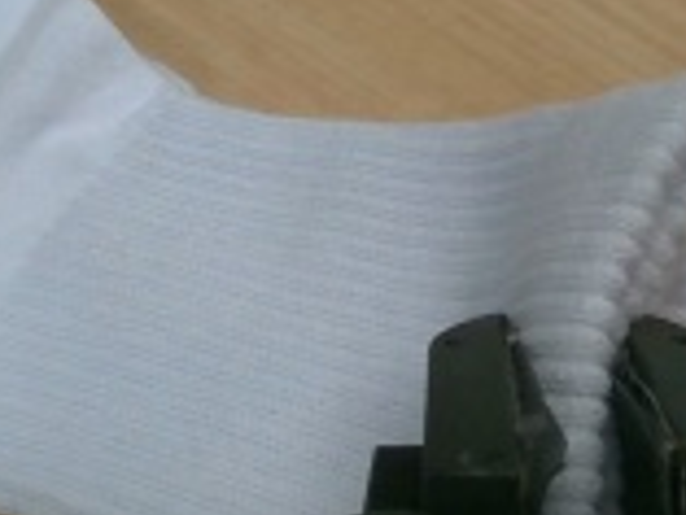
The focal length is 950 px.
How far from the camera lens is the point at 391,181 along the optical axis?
15.2 centimetres

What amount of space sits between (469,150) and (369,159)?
0.019m

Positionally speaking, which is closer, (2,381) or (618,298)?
(618,298)

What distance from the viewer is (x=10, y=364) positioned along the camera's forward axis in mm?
150

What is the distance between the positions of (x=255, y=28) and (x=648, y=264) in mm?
99

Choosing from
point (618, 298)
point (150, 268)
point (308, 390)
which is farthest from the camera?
point (150, 268)

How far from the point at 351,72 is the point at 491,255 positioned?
0.196ft

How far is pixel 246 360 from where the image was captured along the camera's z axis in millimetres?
141

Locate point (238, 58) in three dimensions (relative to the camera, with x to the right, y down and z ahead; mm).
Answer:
(-18, -36, 183)

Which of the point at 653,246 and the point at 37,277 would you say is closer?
the point at 653,246

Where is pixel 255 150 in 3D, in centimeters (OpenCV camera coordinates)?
(-1.4, -1.8, 16.9)

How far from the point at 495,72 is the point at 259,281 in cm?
5.8

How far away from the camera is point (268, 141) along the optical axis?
16.9 centimetres

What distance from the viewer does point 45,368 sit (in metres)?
0.148

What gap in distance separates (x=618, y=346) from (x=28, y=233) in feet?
0.356

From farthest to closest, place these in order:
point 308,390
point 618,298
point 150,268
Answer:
point 150,268
point 308,390
point 618,298

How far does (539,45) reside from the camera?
0.172 m

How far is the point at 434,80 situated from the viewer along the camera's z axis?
0.565ft

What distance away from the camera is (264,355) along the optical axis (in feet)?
0.463

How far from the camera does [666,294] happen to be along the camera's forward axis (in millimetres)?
121

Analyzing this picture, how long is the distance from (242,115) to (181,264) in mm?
30

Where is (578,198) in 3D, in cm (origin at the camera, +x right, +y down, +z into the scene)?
(3.1, -0.8, 12.2)
